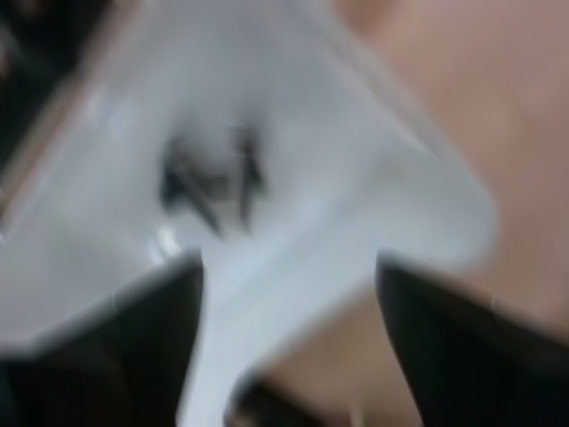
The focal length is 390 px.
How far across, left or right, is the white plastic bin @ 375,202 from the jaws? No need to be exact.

Right: 5 cm.

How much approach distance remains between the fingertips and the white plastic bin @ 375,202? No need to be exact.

11 cm.

